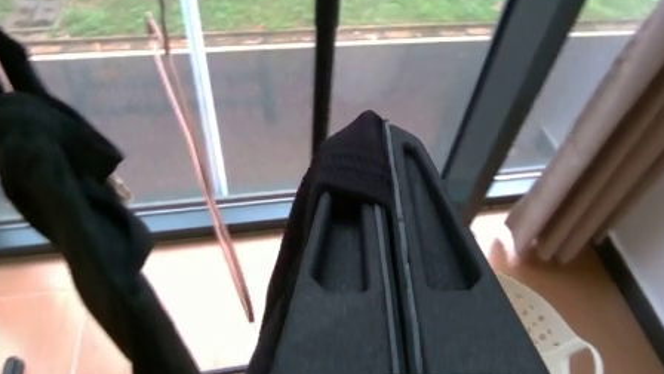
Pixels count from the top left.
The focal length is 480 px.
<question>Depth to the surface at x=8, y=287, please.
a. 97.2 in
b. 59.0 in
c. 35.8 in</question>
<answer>b. 59.0 in</answer>
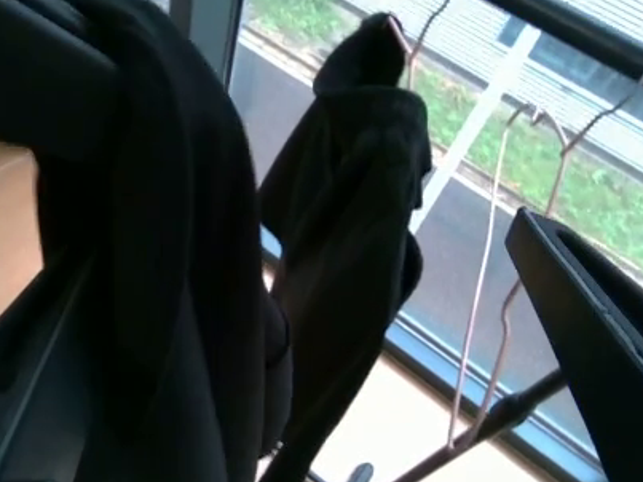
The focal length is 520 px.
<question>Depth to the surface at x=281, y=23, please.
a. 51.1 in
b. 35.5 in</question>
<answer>a. 51.1 in</answer>
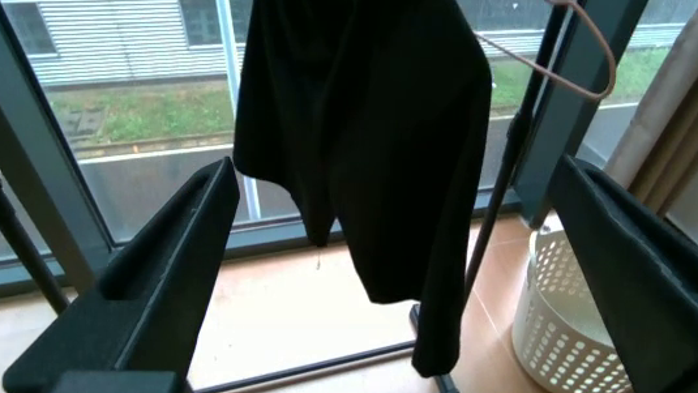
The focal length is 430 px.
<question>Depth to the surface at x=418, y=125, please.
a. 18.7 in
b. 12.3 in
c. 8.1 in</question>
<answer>a. 18.7 in</answer>
